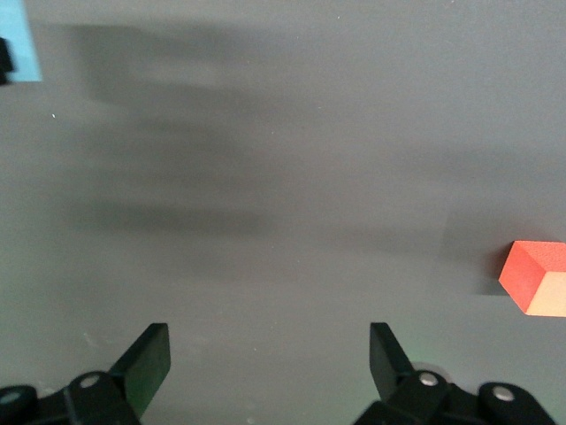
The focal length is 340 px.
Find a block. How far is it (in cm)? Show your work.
Pixel: (533, 274)
Edge pixels: (532, 241), (532, 314)
Size in the image = 314 − 241 = 73 px
Real size ≈ 8.5 cm
Distance from the camera = focal length × real size / size in the image = 340 × 8.5 / 73 = 39.6 cm
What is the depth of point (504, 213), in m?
0.39
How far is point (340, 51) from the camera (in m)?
0.32
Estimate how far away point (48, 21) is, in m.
0.31
